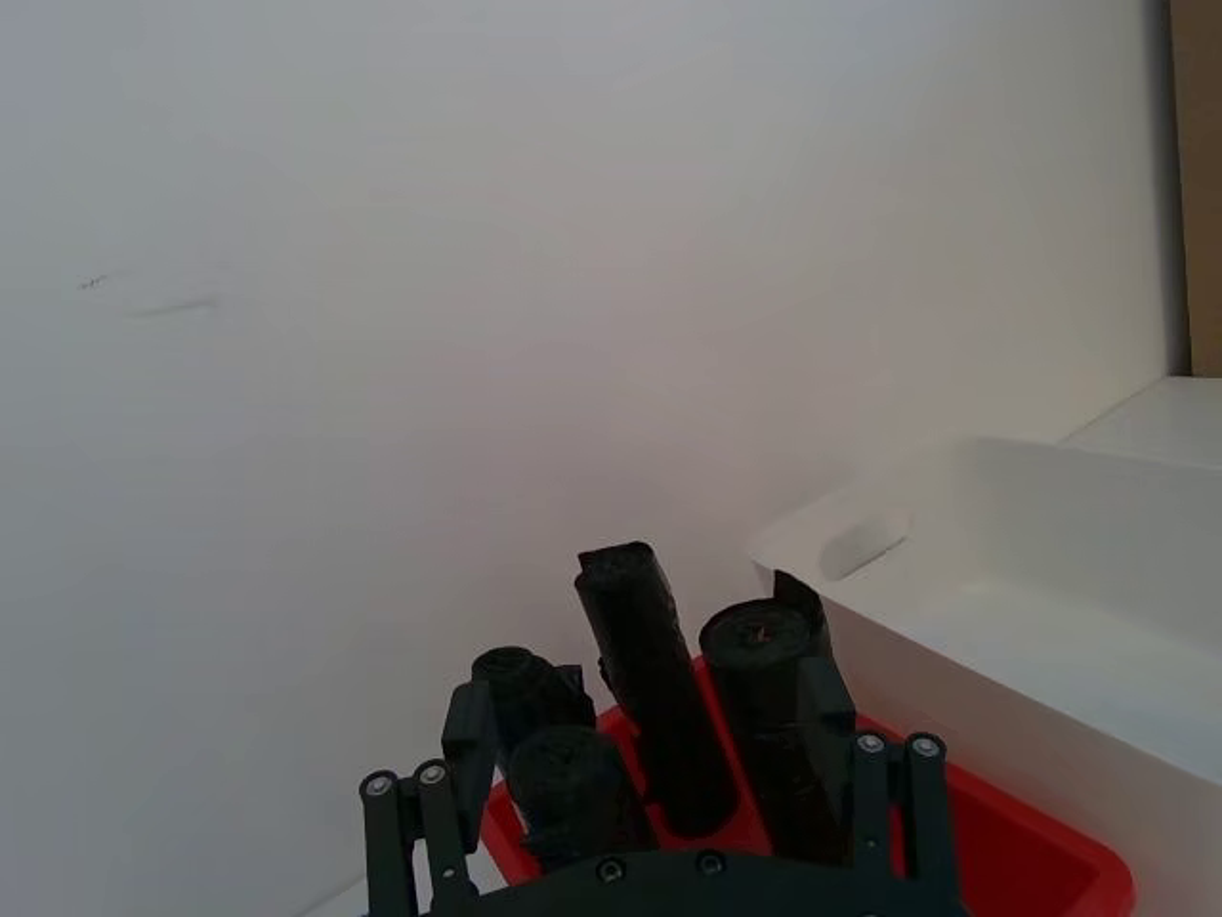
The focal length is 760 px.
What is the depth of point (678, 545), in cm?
53.5
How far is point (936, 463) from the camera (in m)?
0.527
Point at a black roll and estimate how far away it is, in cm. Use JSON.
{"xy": [621, 583], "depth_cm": 36.6}
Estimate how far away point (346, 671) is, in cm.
44.0
